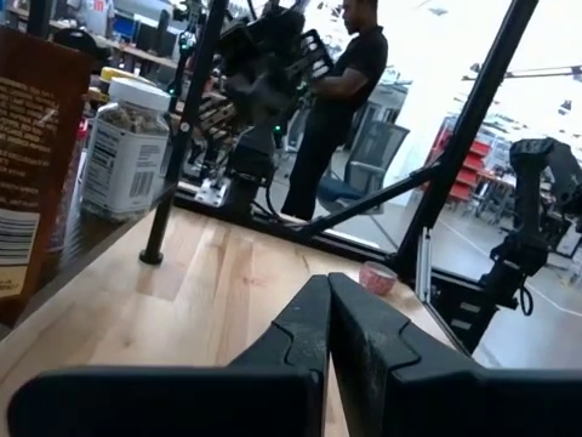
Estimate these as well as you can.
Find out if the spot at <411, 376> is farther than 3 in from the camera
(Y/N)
N.
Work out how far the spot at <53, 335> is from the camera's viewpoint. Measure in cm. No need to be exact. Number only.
32
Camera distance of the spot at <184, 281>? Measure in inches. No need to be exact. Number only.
19
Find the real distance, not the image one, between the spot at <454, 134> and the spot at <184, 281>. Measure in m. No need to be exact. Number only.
0.55
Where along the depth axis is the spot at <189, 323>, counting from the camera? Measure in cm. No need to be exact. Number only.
40
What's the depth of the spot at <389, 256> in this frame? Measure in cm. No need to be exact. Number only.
82
